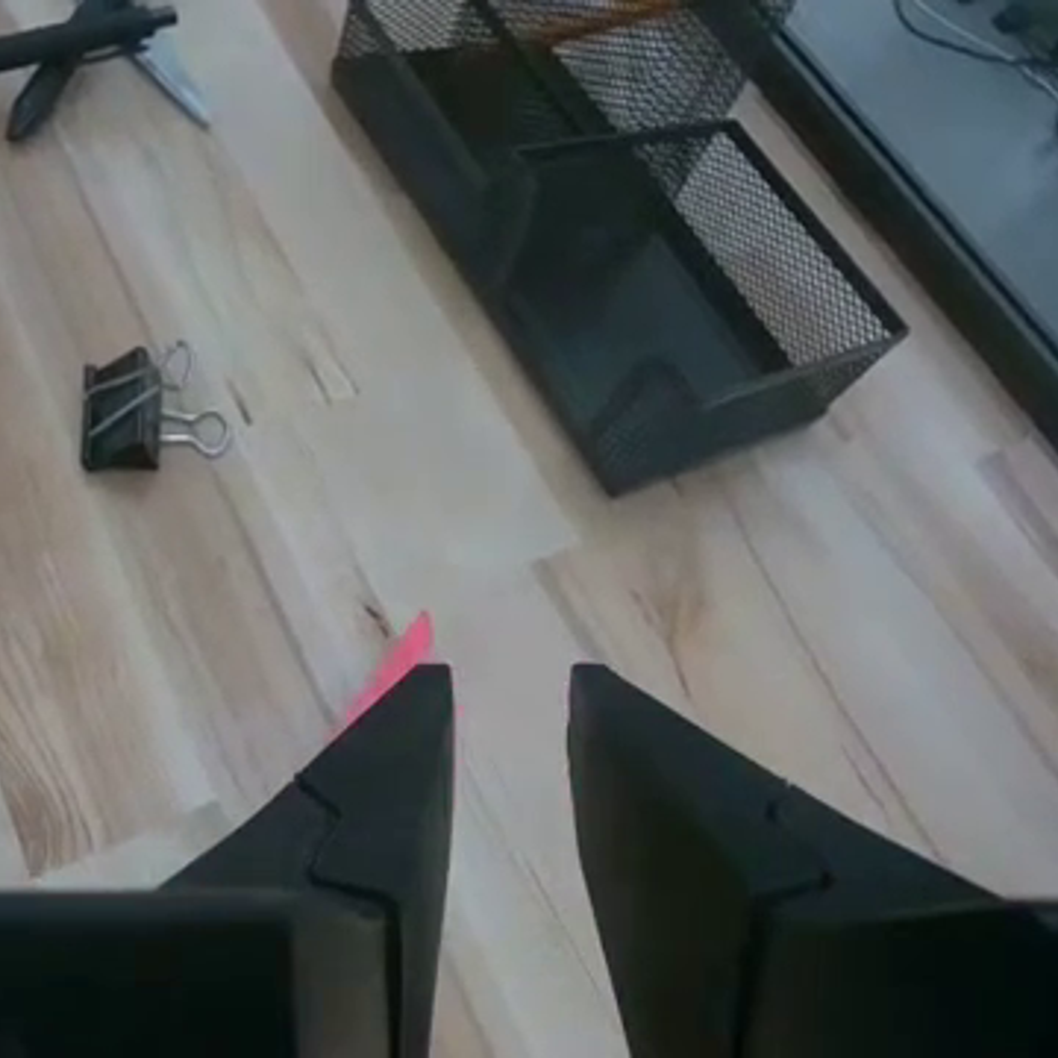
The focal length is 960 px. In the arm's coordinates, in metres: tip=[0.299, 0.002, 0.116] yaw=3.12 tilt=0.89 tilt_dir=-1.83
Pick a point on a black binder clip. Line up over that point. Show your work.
Black binder clip: at (130, 407)
Where the gripper would land: (303, 877)
Offset right in the picture ~ -0.057 m
Offset up in the picture ~ 0.120 m
Picture right, in the arm's axes = (cos(yaw), sin(yaw)) = (cos(3.12), sin(3.12)) = (-1.000, 0.022)
Picture up, in the arm's axes = (-sin(yaw), cos(yaw)) = (-0.022, -1.000)
Move = offset right * picture right + offset up * picture up = -0.057 * (-1.000, 0.022) + 0.120 * (-0.022, -1.000) = (0.054, -0.121) m
Target = tip + move = (0.299, 0.002) + (0.054, -0.121) = (0.353, -0.119) m
Distance to move = sqrt(0.054**2 + (-0.121)**2) = 0.133 m
Lined up before moving (within 0.02 m)? 0.133 >= 0.02, so no
